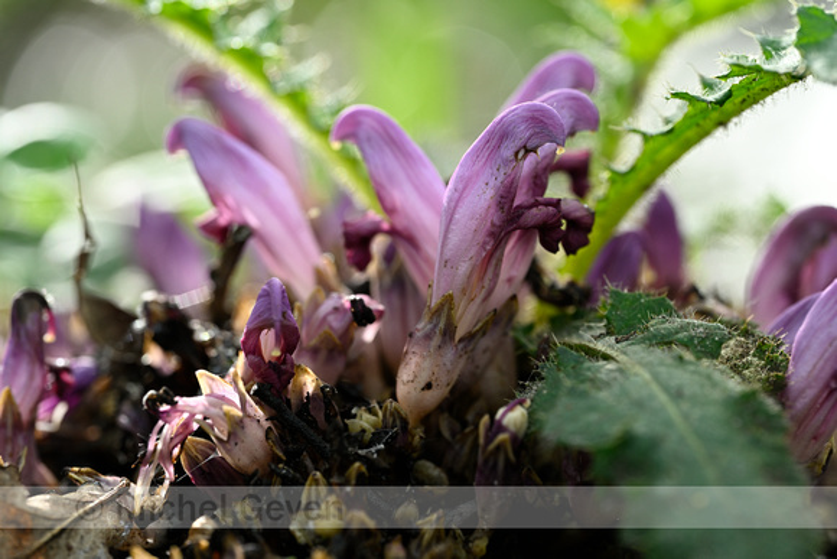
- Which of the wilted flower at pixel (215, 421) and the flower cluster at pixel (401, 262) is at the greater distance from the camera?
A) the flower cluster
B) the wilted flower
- A
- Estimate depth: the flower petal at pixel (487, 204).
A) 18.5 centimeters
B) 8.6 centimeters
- A
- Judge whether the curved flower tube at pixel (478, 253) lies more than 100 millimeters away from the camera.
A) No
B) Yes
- B
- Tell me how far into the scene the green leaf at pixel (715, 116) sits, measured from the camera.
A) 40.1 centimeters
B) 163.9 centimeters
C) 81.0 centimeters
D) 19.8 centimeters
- D
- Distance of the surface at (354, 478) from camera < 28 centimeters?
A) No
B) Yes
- B
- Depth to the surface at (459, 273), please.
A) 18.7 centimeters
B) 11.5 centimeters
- A
